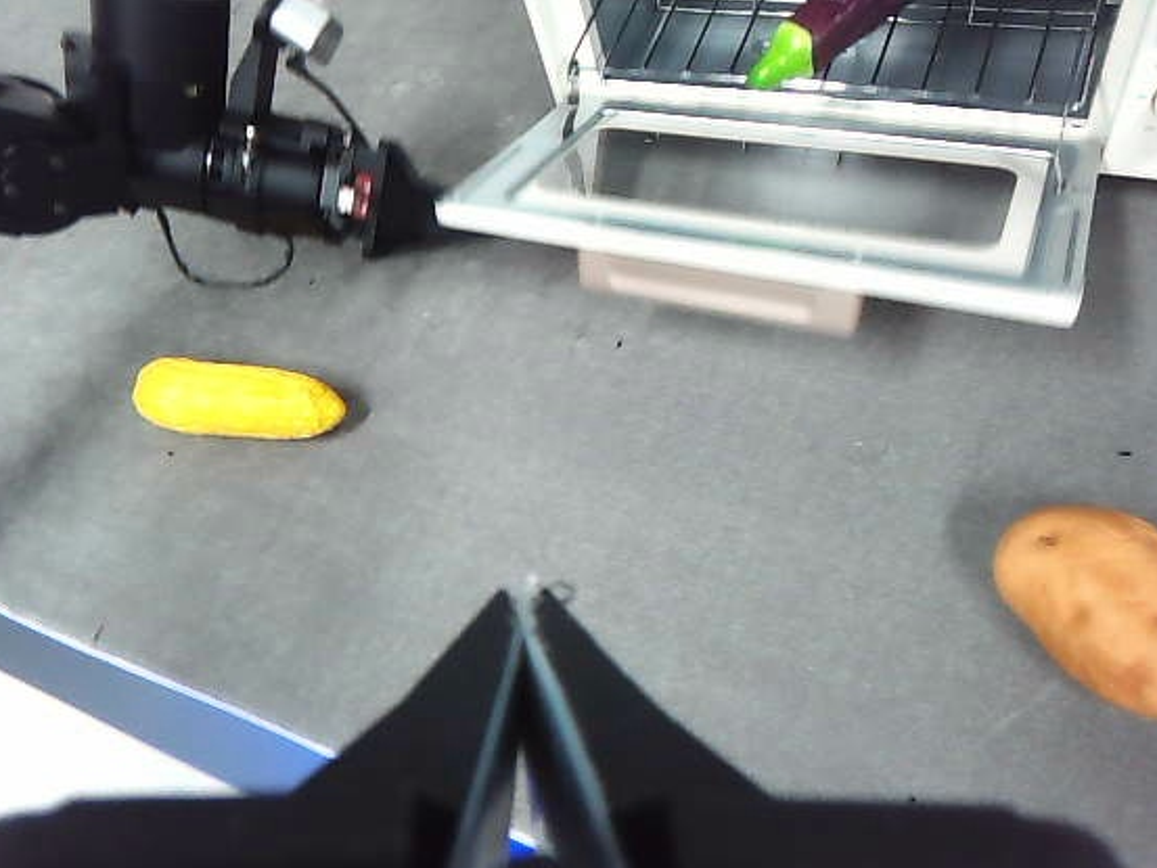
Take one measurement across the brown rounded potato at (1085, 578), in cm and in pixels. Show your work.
Physical size ≈ 7.1 cm
Opposite edges: (1085, 505), (1085, 687)
Size in pixels = 687 - 505 = 182 px
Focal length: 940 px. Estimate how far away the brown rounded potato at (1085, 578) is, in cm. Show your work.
Depth = focal length · physical size / size in pixels = 940 · 7.1 / 182 = 36.7 cm
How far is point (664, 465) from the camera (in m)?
0.489
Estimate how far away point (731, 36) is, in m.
0.585
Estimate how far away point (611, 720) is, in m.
0.092
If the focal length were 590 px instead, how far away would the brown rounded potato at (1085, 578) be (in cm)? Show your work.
Depth = focal length · physical size / size in pixels = 590 · 7.1 / 182 = 23.0 cm
